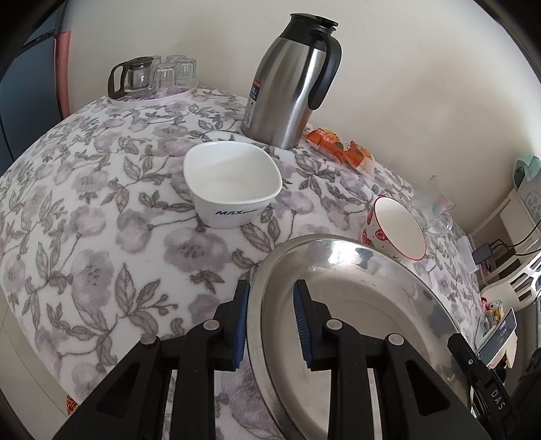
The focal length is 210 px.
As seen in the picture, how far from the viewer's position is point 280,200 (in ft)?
0.980

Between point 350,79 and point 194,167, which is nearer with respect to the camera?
point 194,167

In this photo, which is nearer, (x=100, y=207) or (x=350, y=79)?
(x=100, y=207)

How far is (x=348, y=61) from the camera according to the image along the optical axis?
1.175ft

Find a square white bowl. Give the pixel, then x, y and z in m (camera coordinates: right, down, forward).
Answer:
[233, 182], at (-0.051, -0.071, 0.288)

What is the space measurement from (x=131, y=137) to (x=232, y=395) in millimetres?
421

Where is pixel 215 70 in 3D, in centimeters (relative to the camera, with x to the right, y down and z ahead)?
(-16.2, -48.5, 46.4)

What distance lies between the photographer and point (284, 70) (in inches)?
10.29

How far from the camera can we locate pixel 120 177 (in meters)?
0.240

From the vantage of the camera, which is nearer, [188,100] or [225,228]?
[225,228]

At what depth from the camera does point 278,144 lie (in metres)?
0.369

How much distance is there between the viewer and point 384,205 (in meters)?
0.295

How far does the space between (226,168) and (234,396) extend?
0.272 m

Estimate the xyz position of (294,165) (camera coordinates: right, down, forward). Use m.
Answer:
(0.044, -0.120, 0.353)

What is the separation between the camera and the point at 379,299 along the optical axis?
6.89 inches

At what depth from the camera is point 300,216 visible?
0.294 meters

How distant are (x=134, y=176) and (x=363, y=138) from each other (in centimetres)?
55.7

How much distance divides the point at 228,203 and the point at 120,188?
17.7cm
